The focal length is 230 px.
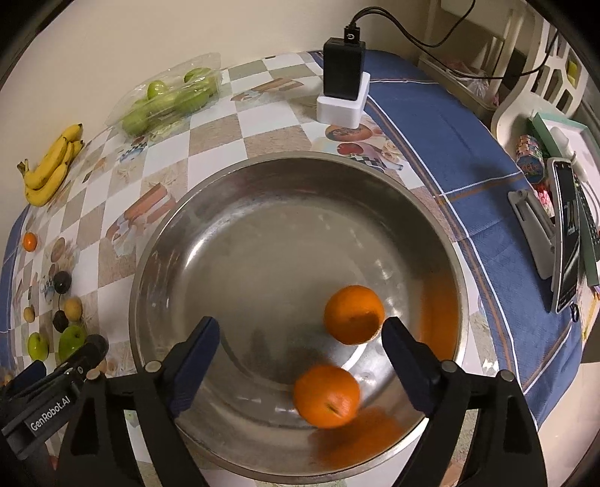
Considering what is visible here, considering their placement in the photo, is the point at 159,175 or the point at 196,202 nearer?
the point at 196,202

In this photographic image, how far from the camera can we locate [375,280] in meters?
0.160

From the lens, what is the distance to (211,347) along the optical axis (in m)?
0.096

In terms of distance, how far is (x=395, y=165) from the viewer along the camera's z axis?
0.649 ft

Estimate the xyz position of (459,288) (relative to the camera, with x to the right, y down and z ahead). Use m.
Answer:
(0.104, 0.020, 0.122)

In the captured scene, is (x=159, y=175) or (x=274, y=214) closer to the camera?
(x=274, y=214)

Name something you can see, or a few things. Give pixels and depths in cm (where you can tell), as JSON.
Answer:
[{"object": "white block", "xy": [338, 112], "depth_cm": 20.7}, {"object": "steel bowl", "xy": [240, 195], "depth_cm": 18.2}, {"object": "stand", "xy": [535, 236]}]

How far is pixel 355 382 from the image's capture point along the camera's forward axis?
11.7cm

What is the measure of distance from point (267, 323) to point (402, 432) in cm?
11.9

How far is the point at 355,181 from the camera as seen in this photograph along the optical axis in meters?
0.165

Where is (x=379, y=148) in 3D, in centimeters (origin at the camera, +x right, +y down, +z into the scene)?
(8.3, -11.3, 20.7)

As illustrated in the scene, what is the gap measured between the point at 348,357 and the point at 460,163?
0.238m

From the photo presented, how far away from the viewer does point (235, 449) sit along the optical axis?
0.107 metres

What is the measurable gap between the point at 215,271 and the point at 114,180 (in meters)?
0.228

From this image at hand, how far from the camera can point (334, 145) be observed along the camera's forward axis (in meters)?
0.211

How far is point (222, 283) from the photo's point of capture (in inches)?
6.63

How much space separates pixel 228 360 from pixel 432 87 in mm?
481

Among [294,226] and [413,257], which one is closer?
[413,257]
